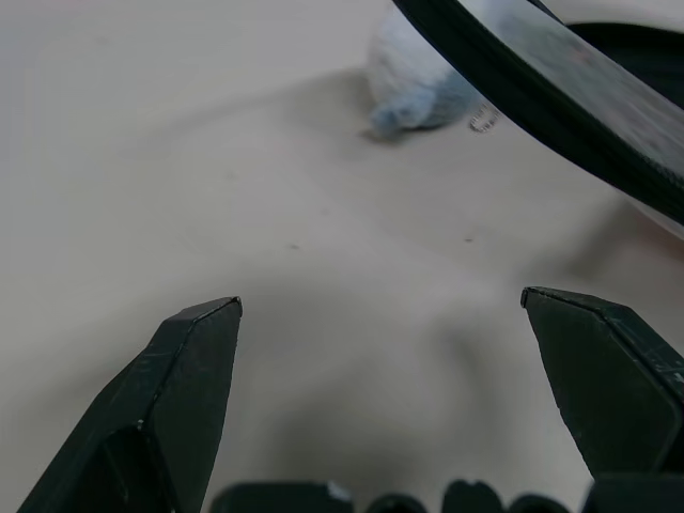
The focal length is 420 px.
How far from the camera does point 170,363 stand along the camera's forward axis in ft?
0.222

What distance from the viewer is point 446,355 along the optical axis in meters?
0.130

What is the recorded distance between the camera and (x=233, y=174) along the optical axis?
0.608ft

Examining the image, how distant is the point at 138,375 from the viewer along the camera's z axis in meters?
0.066

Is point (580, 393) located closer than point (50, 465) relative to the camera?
No

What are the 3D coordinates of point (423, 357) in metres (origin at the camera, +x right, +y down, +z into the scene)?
(0.025, 0.031, 0.130)

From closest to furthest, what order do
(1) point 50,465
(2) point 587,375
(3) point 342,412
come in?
(1) point 50,465 < (2) point 587,375 < (3) point 342,412

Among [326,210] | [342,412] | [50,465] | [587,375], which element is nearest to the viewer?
[50,465]

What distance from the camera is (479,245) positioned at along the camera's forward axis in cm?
16.3

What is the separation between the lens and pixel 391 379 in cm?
12.5

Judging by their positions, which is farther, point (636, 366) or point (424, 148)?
point (424, 148)

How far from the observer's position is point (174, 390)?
0.066 metres

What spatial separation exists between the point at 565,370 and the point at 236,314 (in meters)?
0.074

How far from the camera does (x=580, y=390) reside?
0.264 feet

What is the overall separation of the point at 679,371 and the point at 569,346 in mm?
23

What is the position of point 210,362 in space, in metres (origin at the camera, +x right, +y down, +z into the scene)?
(-0.026, 0.020, 0.081)

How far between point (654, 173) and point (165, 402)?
10.8cm

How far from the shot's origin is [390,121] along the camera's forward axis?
0.189 meters

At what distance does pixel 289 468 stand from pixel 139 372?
51mm

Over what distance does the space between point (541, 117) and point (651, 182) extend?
0.092 ft

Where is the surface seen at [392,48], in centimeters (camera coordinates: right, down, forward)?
(2.2, -9.3, 18.5)
